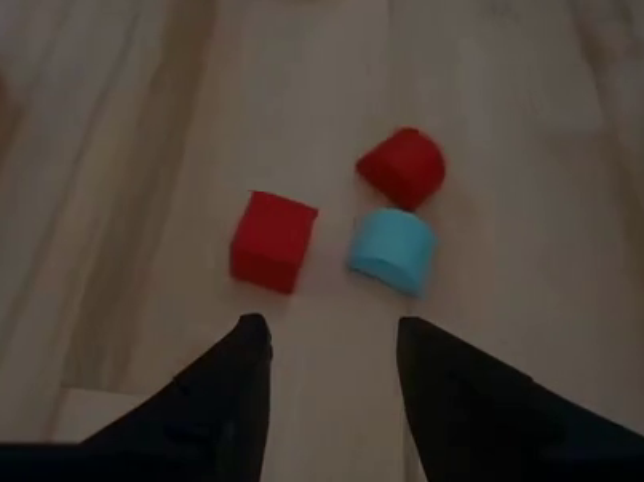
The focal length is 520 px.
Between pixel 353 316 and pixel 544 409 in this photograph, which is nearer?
pixel 544 409

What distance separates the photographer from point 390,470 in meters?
0.202

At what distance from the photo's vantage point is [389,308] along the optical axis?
0.240 m

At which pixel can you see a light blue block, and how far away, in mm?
(392, 249), 235 mm

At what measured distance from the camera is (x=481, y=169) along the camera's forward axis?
0.966 ft

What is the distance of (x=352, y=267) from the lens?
24.3 centimetres

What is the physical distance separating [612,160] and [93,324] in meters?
0.299

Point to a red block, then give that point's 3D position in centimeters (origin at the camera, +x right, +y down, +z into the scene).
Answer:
(401, 165), at (3.9, -3.7, 25.9)

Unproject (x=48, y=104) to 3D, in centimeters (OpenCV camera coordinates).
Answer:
(-14.7, -7.3, 27.0)

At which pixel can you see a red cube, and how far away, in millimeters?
(270,241), 213 millimeters

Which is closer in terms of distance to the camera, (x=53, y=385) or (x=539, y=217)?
(x=53, y=385)

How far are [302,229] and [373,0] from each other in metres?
0.219

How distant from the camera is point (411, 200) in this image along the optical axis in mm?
264

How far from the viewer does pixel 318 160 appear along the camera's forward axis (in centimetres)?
28.0

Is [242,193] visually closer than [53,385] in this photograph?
No

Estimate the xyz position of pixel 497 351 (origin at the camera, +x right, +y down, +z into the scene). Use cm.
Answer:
(7.9, 5.0, 23.7)

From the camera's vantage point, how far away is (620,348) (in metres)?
0.248

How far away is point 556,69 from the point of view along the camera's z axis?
35.3 cm

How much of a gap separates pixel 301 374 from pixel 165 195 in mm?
110
